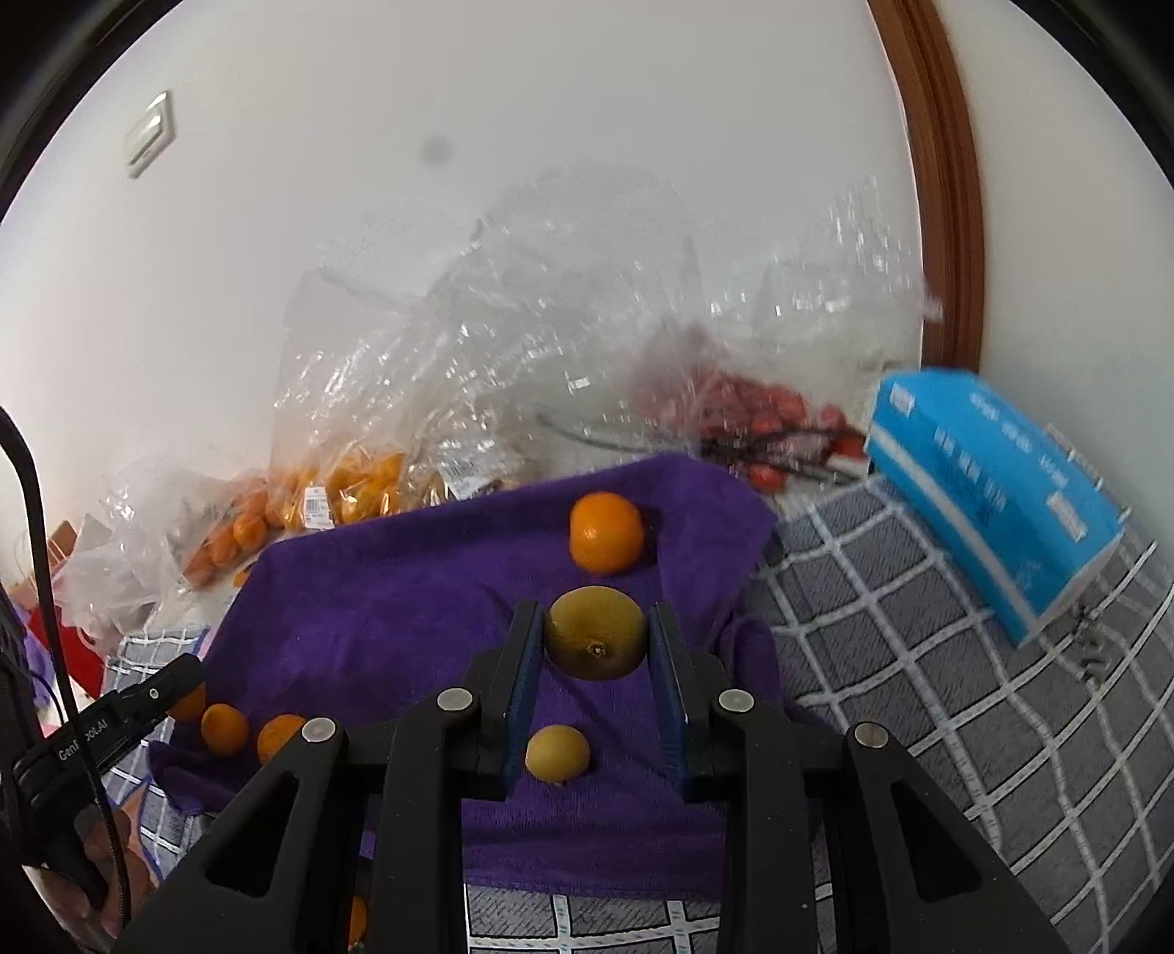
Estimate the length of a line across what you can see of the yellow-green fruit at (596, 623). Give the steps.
True span: about 2.5 cm
Edge pixels: (596, 585), (596, 680)
Span in the image = 680 - 585 = 95 px
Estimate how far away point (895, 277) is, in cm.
25.0
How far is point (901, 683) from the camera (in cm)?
14.6
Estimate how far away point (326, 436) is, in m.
0.34
